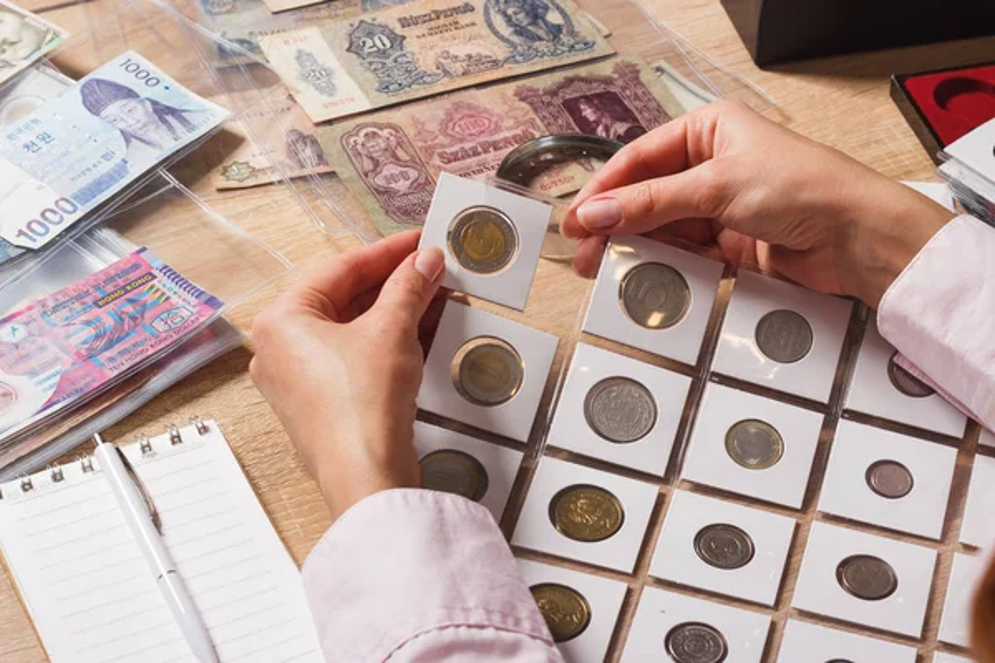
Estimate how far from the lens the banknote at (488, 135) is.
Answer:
0.825 m
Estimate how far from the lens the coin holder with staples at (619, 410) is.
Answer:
0.687 m
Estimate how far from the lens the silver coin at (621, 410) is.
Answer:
0.688 m
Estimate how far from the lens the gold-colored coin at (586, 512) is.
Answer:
0.674 m
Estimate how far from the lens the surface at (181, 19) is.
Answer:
0.873 m
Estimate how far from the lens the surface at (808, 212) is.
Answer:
0.711 m
